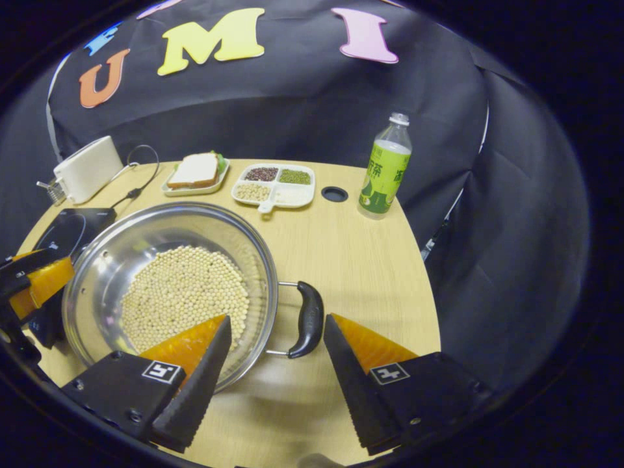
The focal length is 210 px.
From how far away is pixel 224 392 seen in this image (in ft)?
0.49

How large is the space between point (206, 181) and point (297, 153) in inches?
14.01

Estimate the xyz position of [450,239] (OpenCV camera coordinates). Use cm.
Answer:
(63.5, 2.3, 80.2)

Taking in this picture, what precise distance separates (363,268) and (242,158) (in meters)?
0.57

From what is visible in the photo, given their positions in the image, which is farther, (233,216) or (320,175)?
(320,175)

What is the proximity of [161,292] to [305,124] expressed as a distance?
0.62 meters

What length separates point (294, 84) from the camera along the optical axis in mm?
457

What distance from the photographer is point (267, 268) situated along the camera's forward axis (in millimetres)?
189

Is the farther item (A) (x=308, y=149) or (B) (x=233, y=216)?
(A) (x=308, y=149)

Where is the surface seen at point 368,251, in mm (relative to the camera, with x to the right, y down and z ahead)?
(91, 32, 328)

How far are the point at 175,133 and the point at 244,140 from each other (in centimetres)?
25.0

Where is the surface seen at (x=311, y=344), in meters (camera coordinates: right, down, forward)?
(0.003, 0.110, 0.160)

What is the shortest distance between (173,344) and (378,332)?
0.23 metres

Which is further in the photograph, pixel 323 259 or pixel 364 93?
pixel 364 93

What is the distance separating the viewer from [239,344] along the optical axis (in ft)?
0.61

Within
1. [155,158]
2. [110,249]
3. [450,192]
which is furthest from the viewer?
[450,192]

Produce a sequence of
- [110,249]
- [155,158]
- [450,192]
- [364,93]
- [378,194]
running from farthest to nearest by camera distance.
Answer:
1. [450,192]
2. [155,158]
3. [364,93]
4. [378,194]
5. [110,249]

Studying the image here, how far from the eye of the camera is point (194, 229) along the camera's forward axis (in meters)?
0.26

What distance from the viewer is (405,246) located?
1.139 ft

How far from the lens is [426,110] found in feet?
1.60

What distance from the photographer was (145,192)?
0.39 meters

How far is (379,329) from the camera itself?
234 millimetres

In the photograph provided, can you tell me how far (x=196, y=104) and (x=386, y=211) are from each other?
2.116 ft
